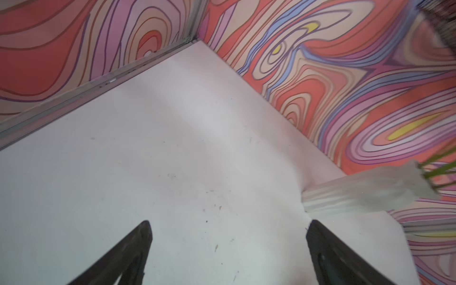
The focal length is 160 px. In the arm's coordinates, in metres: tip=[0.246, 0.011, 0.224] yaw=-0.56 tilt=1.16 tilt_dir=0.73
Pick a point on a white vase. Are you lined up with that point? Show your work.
White vase: pixel (383, 188)
Spot straight below the gripper: (152, 249)
Offset right in the picture ≈ 0.358 m
Offset up in the picture ≈ 0.088 m
Picture right, in the arm's axes = (cos(yaw), sin(yaw)) = (cos(-0.56), sin(-0.56)) = (0.847, -0.531)
Picture up, in the arm's axes = (-sin(yaw), cos(yaw)) = (0.531, 0.847)
Move = offset right · picture right + offset up · picture up = 0.358 · (0.847, -0.531) + 0.088 · (0.531, 0.847) = (0.350, -0.116) m
New position = tip + move = (0.246, 0.011) + (0.350, -0.116) = (0.596, -0.105) m
Distance to move = √(0.350² + (-0.116)²) = 0.369 m
Lined up (within 0.02 m)? 0.369 ≥ 0.02, so no
